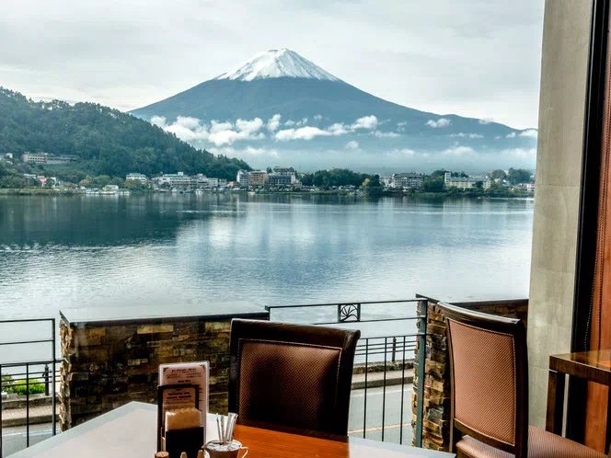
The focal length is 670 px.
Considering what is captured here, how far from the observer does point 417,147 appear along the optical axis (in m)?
5.36

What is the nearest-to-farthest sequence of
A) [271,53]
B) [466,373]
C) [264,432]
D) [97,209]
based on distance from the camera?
[264,432] → [466,373] → [97,209] → [271,53]

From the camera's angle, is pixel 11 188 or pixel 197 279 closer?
pixel 11 188

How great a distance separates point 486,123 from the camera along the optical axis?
5093 mm

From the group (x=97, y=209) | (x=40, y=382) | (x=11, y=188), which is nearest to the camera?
(x=11, y=188)

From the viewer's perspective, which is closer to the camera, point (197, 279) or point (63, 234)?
point (63, 234)

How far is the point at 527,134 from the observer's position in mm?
3956

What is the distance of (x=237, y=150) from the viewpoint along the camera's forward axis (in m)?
4.46

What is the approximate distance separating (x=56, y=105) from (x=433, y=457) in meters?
2.95

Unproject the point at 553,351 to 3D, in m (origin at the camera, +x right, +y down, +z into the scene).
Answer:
(1.27, 0.64, 3.59)

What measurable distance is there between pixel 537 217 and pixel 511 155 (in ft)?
3.07

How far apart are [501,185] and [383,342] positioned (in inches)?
53.1

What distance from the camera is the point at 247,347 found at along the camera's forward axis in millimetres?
2256

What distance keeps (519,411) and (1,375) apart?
2117 mm

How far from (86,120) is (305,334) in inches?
88.8

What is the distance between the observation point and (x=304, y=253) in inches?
207

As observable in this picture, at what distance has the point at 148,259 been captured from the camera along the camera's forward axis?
15.3ft

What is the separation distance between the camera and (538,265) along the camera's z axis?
3.74 m

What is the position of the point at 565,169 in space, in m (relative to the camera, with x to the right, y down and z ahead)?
(1.31, -0.30, 3.60)

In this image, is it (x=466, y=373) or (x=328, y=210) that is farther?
(x=328, y=210)

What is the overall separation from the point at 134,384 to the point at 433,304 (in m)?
1.55

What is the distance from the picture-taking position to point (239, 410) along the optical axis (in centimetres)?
222

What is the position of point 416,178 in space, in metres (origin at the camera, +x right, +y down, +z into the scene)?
(0.73, -0.33, 4.61)
